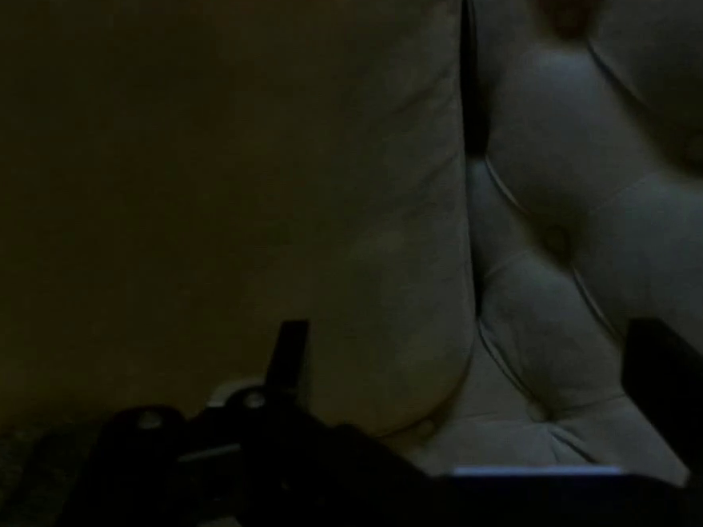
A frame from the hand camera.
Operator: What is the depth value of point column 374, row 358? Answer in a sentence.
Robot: Seen from the camera, point column 374, row 358 lies at a depth of 484 mm.
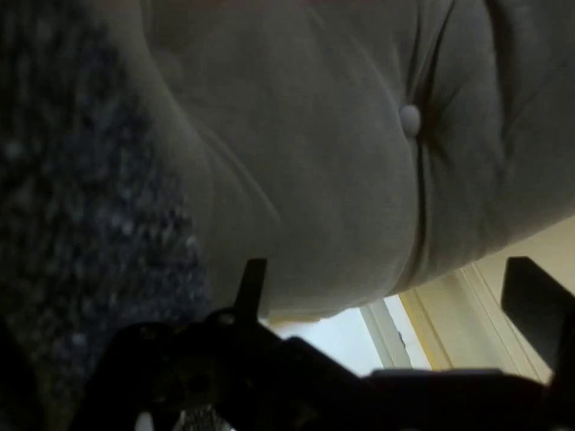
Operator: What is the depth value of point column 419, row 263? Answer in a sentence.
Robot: Seen from the camera, point column 419, row 263 lies at a depth of 326 mm.
